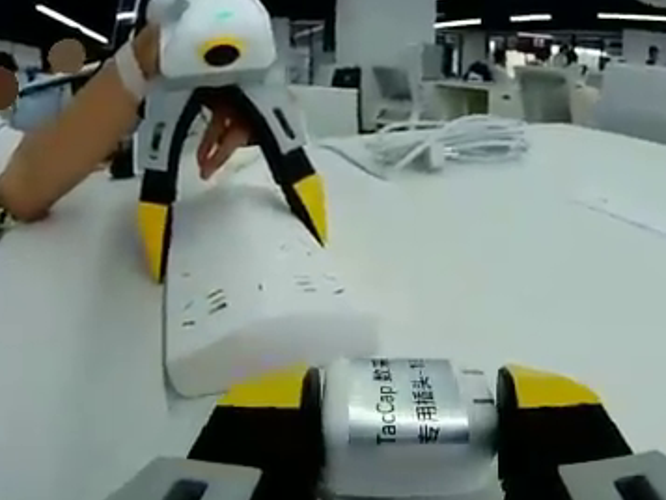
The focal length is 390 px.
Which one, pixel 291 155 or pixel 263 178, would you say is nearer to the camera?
pixel 291 155

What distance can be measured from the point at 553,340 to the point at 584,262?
9.9 cm

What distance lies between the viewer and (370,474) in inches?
3.78

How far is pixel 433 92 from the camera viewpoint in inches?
131.00

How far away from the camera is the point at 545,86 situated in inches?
68.14

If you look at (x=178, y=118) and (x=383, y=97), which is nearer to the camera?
(x=178, y=118)

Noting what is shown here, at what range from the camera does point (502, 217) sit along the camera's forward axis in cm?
31.7

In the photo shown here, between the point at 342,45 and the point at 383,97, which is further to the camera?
the point at 342,45

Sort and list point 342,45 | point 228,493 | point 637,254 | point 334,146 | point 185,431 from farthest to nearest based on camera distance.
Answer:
point 342,45
point 334,146
point 637,254
point 185,431
point 228,493

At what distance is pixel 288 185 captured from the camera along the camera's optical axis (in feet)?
0.90

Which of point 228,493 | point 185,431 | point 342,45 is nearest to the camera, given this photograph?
point 228,493

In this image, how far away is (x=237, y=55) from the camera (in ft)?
0.72

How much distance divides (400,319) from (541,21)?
5.54 m

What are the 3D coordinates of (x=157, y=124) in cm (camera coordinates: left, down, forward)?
(12.6, -8.2, 24.7)

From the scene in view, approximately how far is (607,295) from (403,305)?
4.88 inches

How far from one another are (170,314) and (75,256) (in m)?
0.19

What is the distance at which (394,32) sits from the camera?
4151 millimetres

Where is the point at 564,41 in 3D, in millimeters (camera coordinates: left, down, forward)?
(-2887, -2656, 3879)

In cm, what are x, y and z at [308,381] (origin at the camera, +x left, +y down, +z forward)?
(0.8, 3.8, 10.9)

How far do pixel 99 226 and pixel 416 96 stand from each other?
290.2 cm

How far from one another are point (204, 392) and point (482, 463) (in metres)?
0.11

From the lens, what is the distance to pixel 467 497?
105mm

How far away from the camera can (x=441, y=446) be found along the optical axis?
0.09 m
